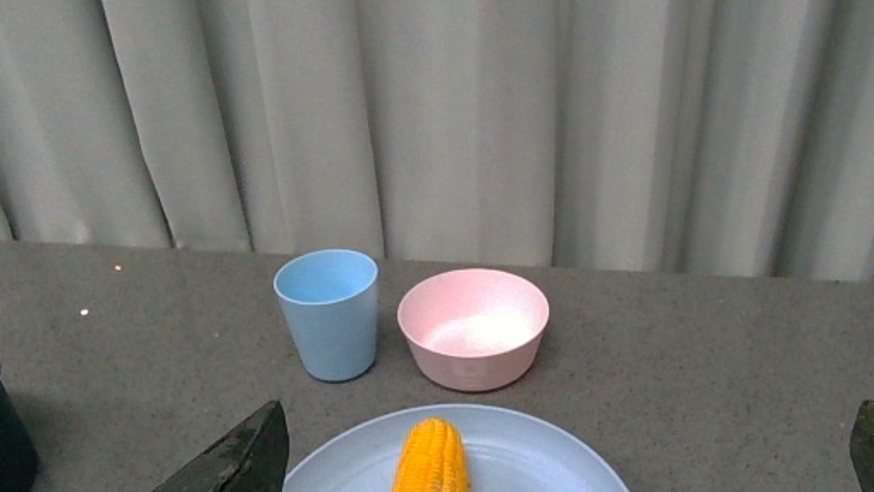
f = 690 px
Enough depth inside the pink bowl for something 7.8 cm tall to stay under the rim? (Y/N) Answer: N
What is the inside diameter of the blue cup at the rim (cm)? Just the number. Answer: 7.1
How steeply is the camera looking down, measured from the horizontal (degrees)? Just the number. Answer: 29
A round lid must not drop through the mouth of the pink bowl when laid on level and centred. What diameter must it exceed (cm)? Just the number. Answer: 11.0
